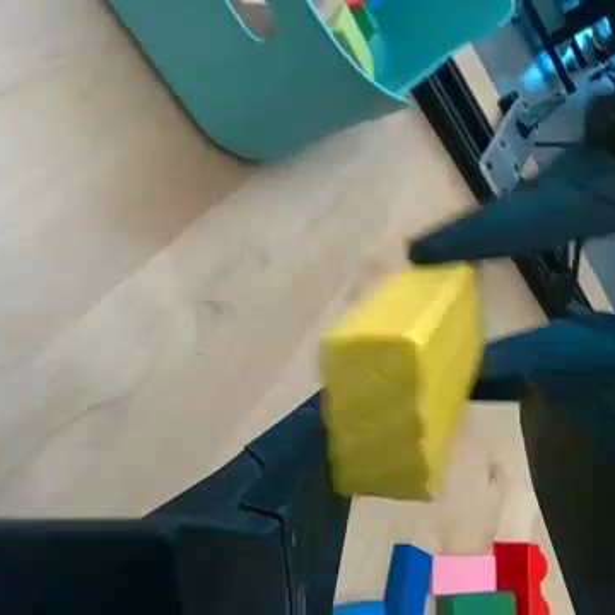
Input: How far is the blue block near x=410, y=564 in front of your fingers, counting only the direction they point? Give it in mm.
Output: 175 mm
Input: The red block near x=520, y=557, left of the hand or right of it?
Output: right
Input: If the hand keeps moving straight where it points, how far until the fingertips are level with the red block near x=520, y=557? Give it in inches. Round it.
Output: 9 in
